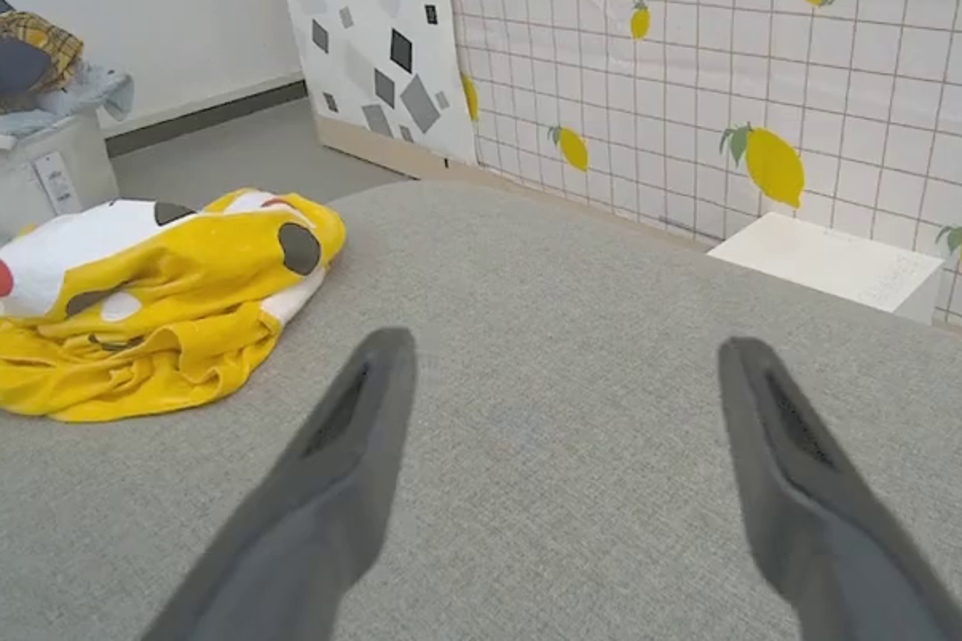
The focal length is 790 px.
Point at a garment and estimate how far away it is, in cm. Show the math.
Location: (149, 291)
Edges: (114, 202), (130, 415)
Size in the image = √((130 - 114)² + (415 - 202)²) = 214 px
Actual size ≈ 10.7 cm
Depth = focal length × actual size / size in the image = 790 × 10.7 / 214 = 39.5 cm
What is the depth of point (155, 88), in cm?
186.7
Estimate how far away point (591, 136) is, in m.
1.174
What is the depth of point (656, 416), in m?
0.336
